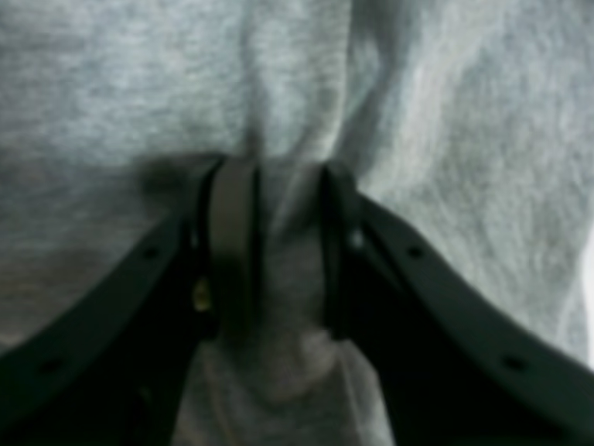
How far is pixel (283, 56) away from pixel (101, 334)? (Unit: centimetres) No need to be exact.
7 cm
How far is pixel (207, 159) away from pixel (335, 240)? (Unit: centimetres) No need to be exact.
4 cm
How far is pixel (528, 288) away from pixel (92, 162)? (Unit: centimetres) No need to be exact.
12 cm
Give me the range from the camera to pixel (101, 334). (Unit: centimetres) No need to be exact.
6 cm
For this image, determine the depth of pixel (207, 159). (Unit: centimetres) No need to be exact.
11 cm
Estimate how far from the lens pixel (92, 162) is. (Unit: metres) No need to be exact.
0.10 m
